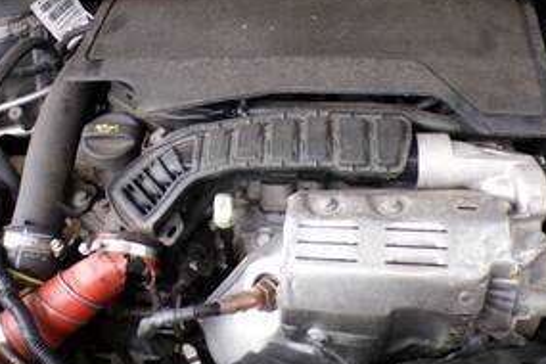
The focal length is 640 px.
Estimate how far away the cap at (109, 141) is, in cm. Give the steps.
Edge pixels: (79, 141), (141, 141)
Physical span ~ 6.7 cm
Apparent span = 141 - 79 = 62 px
Depth = focal length * physical span / apparent span = 640 * 6.7 / 62 = 69.2 cm
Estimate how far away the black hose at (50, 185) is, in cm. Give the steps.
Edge pixels: (63, 69), (20, 272)
Physical span ~ 22.3 cm
Apparent span = sqrt((63 - 20)**2 + (272 - 69)**2) = 208 px
Depth = focal length * physical span / apparent span = 640 * 22.3 / 208 = 68.6 cm
